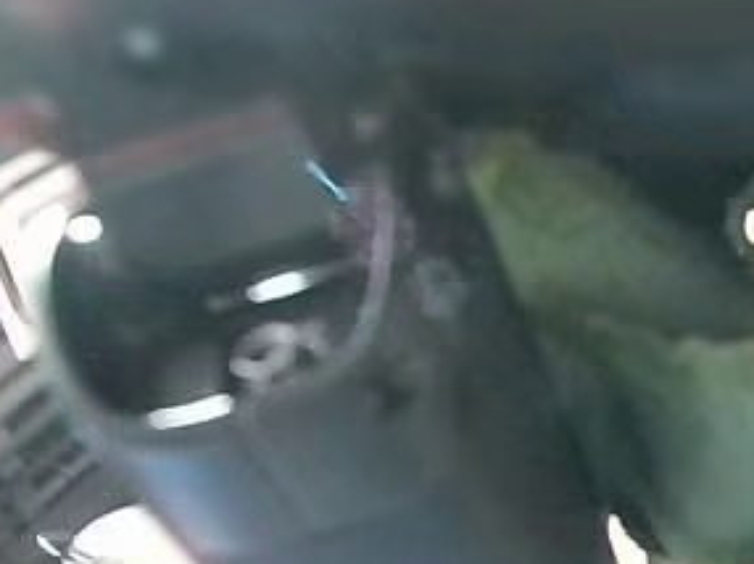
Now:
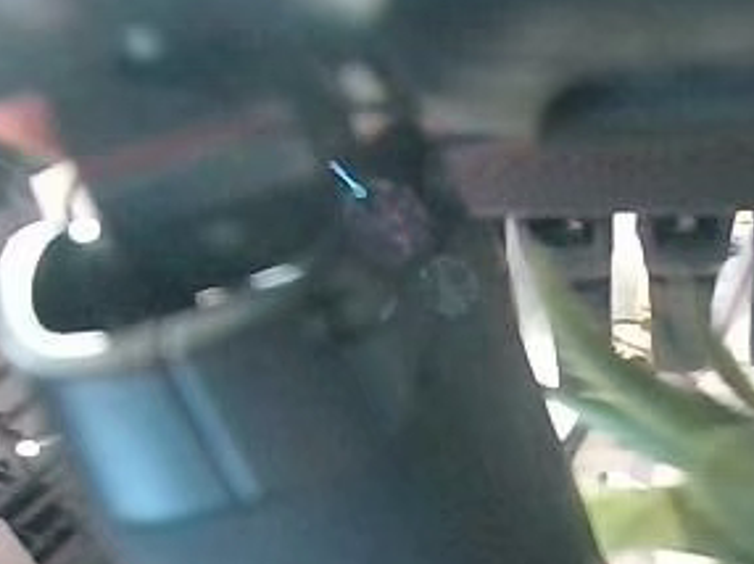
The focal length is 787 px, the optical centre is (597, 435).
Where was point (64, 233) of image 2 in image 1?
on the gripper
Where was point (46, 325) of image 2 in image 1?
on the gripper
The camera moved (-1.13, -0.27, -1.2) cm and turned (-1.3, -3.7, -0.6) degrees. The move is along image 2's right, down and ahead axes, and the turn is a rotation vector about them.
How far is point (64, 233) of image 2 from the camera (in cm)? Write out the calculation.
Same point in image 1: it moves with the camera, so can't triangulate
Estimated depth ≈ 5.3 cm
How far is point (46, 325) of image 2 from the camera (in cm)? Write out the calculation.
Same point in image 1: it moves with the camera, so can't triangulate
Estimated depth ≈ 5.3 cm
